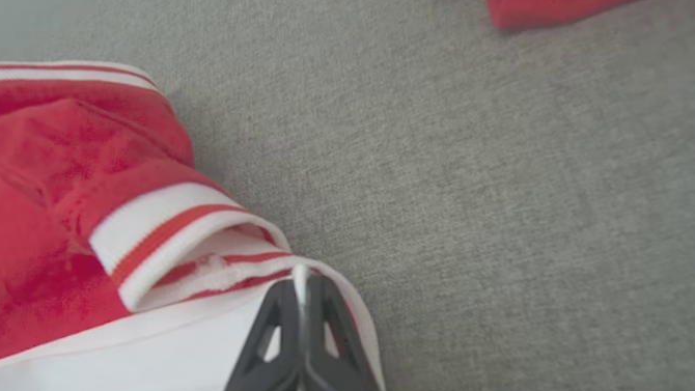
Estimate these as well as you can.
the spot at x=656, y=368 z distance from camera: 9.7 centimeters
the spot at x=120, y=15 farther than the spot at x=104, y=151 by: 14.3 centimeters
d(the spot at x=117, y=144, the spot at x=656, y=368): 11.1 centimeters
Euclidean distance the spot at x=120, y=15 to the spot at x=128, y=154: 17.6 centimeters
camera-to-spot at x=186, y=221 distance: 9.2 centimeters
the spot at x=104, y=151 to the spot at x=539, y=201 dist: 9.3 centimeters
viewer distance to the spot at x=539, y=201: 11.6 centimeters
